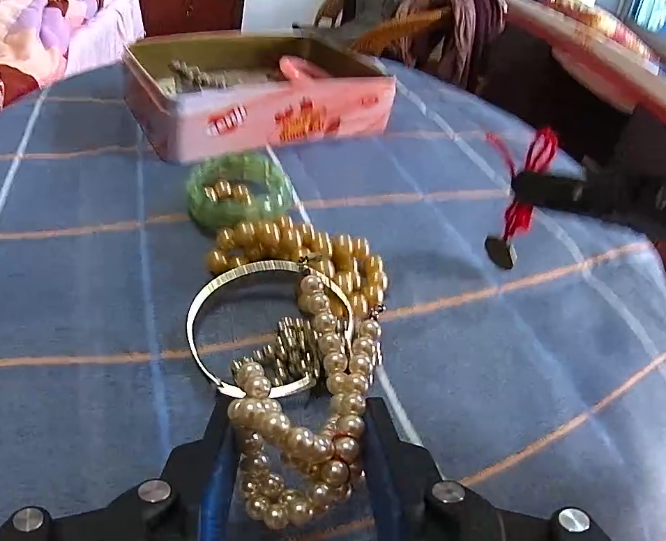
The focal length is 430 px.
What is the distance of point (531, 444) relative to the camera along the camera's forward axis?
158 mm

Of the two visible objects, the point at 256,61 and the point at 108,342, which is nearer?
the point at 108,342

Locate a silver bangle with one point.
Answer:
[199,339]

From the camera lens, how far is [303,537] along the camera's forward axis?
0.376ft

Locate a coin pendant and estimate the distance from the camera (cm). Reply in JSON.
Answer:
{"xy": [501, 252], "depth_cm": 24.3}

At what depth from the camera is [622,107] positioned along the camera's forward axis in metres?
1.028

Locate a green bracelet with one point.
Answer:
[238,192]

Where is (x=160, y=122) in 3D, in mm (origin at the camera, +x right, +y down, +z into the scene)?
(-110, -98, 252)

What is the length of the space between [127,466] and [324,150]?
252mm

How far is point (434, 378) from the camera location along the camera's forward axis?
0.179 metres

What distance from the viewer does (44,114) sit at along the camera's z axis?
0.271 metres

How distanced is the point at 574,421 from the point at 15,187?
1.100 ft

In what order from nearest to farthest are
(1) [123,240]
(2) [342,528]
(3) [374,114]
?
(2) [342,528], (1) [123,240], (3) [374,114]

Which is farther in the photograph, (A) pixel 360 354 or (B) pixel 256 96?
(B) pixel 256 96

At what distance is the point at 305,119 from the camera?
30.3cm

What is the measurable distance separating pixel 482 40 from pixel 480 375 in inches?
51.14

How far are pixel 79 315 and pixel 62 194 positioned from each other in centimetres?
10.0

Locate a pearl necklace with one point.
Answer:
(300, 447)

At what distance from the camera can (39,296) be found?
0.160 meters

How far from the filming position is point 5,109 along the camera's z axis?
0.266m

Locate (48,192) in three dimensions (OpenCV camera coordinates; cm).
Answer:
(-16.9, -5.0, 21.4)
